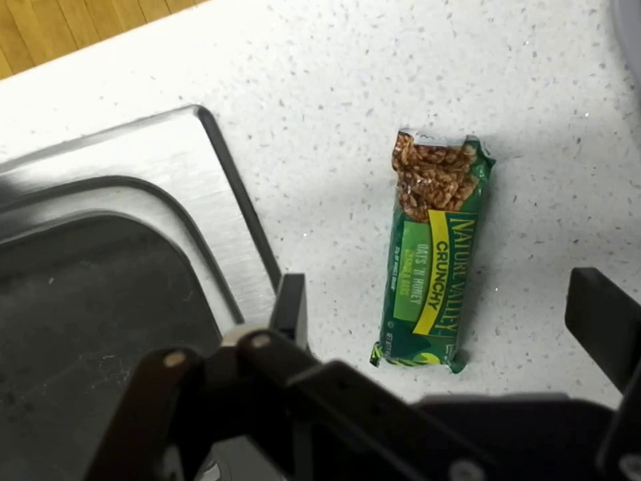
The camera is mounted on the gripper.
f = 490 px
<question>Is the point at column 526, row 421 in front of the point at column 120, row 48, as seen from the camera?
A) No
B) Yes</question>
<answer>B)</answer>
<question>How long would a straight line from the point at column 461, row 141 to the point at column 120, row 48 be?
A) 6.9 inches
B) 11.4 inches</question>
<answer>A)</answer>
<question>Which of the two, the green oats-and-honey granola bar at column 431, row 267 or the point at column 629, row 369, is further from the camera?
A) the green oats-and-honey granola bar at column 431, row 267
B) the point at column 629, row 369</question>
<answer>A)</answer>
